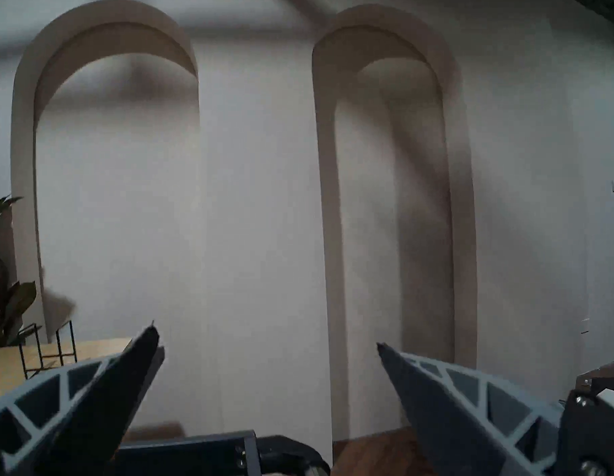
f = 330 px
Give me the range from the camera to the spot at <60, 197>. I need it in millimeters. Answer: It's about 1331 mm away.
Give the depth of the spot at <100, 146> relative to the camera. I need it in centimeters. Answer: The camera is 138 cm from the spot at <100, 146>.
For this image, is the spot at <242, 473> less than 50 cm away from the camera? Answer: Yes
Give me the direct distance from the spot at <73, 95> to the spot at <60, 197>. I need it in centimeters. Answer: I get 49 cm.
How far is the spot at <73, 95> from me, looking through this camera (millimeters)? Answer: That's 1349 mm.
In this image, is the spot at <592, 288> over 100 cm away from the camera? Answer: Yes
